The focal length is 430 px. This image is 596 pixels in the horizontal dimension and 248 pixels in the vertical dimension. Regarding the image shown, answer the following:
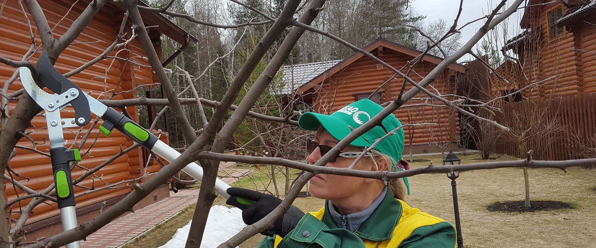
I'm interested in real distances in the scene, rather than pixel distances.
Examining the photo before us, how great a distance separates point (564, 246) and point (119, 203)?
19.3 ft

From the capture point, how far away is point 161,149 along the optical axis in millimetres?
1021

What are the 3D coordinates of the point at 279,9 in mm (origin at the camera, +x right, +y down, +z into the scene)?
(-755, -4603, 17329)

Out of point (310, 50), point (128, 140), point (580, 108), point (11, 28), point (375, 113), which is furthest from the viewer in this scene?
point (310, 50)

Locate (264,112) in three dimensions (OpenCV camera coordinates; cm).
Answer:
(-55, -19, 710)

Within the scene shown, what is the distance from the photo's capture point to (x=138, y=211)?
851cm

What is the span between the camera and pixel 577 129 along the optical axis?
11008 mm

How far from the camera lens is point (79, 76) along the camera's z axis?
22.8 feet

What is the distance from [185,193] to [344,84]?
8599mm

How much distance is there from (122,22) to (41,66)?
919mm

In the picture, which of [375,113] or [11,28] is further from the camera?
[11,28]

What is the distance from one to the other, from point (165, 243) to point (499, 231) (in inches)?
182

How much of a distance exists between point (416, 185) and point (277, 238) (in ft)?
29.4

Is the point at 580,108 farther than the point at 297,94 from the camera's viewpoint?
Yes

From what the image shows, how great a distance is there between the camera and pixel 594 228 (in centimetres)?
586

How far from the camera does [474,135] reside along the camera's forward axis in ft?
59.3

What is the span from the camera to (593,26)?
40.8ft

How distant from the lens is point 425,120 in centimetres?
1597

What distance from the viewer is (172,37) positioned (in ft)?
29.9

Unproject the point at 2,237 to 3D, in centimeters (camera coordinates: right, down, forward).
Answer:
(-73, 28, 107)

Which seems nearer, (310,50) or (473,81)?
(473,81)

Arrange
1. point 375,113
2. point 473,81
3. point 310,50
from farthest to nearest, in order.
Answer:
point 310,50, point 473,81, point 375,113

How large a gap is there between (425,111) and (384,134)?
50.9ft
